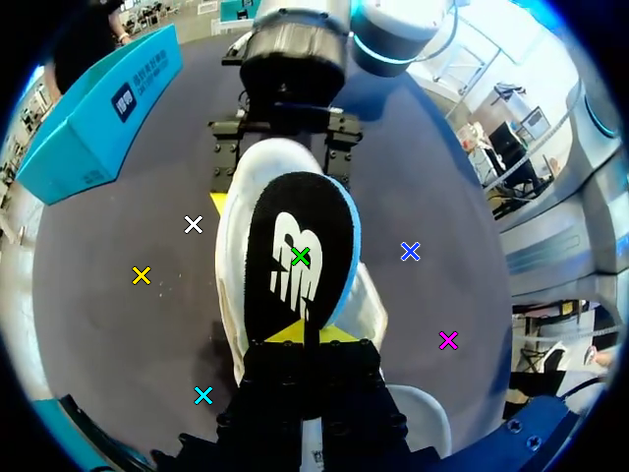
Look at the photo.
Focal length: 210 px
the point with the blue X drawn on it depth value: 0.232 m
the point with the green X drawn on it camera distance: 0.099 m
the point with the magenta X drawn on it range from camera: 0.205 m
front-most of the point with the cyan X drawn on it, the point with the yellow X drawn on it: the point with the cyan X drawn on it
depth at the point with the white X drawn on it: 0.200 m
